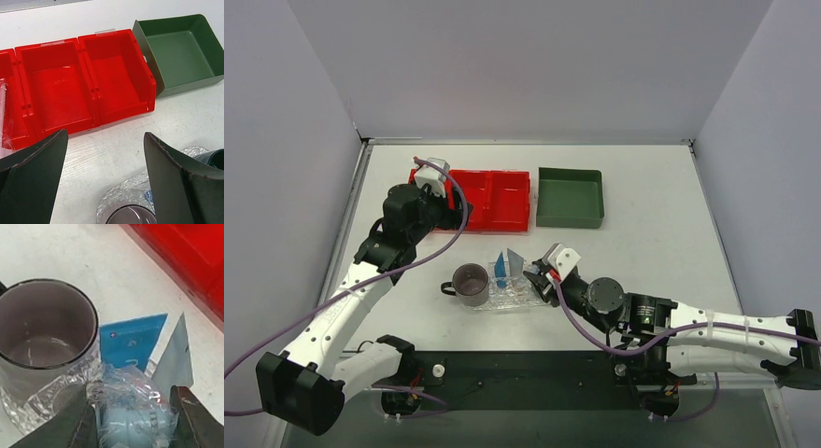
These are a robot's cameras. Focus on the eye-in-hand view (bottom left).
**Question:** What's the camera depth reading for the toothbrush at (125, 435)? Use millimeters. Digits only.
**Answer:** 125

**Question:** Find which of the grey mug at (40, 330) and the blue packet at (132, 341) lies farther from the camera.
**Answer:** grey mug

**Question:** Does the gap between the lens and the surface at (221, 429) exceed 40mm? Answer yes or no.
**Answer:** Yes

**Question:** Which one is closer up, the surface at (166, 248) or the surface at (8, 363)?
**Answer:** surface at (8, 363)

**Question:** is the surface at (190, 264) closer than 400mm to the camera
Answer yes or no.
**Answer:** No

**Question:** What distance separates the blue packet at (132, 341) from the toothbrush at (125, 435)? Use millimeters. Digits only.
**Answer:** 170

